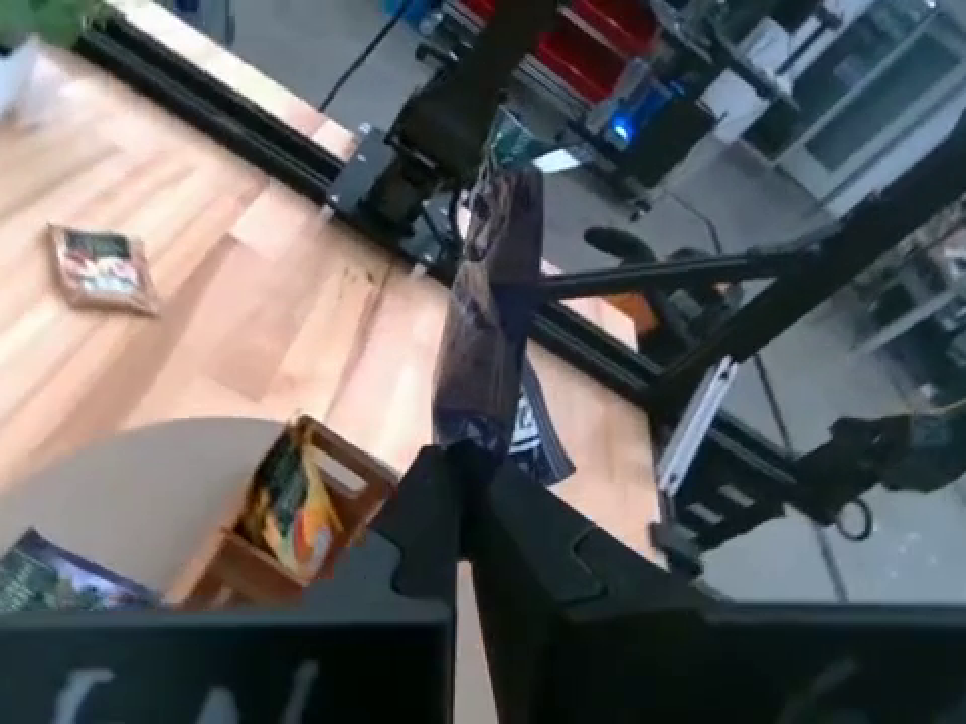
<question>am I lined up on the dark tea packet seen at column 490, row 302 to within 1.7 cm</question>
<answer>No.</answer>
